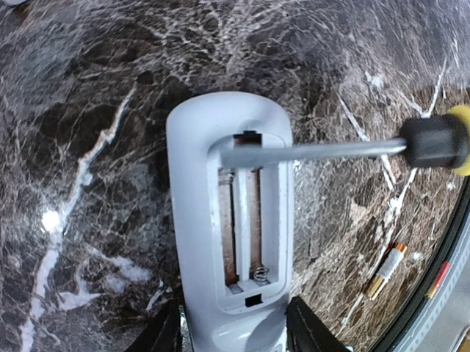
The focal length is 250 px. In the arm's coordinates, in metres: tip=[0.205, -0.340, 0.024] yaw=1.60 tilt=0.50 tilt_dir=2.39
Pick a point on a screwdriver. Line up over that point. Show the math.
Screwdriver: pixel (433, 142)
Where the gripper would land: (234, 310)
Error right in the image ≈ 0.034 m
Error up in the image ≈ 0.064 m
Image right, in the arm's axes = (cos(yaw), sin(yaw)) = (cos(1.60), sin(1.60)) = (-0.029, 1.000)
Image up, in the arm's axes = (-sin(yaw), cos(yaw)) = (-1.000, -0.029)
Move = error right * image right + error up * image up = 0.034 * (-0.029, 1.000) + 0.064 * (-1.000, -0.029) = (-0.065, 0.032) m
New position = tip + move = (0.205, -0.340) + (-0.065, 0.032) = (0.140, -0.308) m
Distance to move = sqrt((-0.065)^2 + 0.032^2) = 0.072 m
Already lined up (within 0.02 m)? 0.072 >= 0.02, so no
